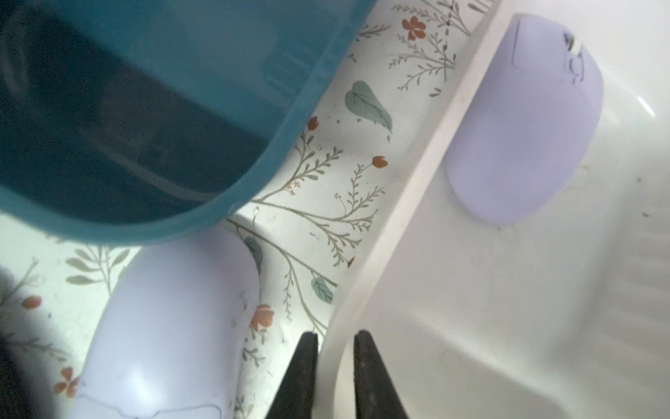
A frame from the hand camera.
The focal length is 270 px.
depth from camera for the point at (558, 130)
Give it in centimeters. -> Approx. 13.6 centimeters.
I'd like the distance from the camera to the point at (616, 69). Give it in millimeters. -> Approx. 156 millimeters.
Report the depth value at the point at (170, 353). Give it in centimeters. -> Approx. 10.9 centimeters.
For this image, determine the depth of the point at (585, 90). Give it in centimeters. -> Approx. 13.4 centimeters.
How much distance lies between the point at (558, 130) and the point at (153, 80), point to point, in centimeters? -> Approx. 21.1 centimeters.
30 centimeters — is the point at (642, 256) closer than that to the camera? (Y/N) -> Y.
